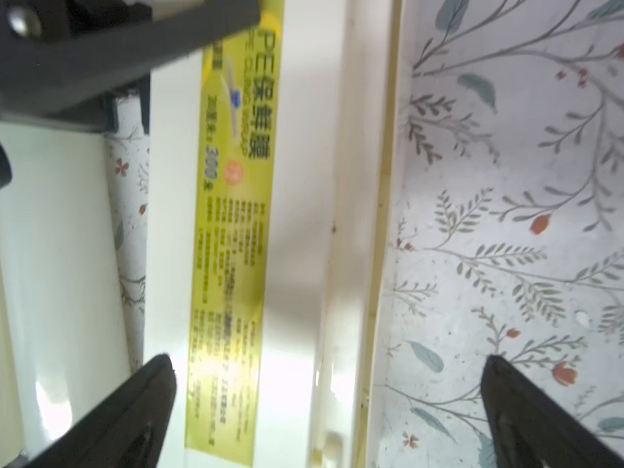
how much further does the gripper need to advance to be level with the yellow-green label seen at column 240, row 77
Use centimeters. approximately 6.1 centimeters
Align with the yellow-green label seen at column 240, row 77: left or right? left
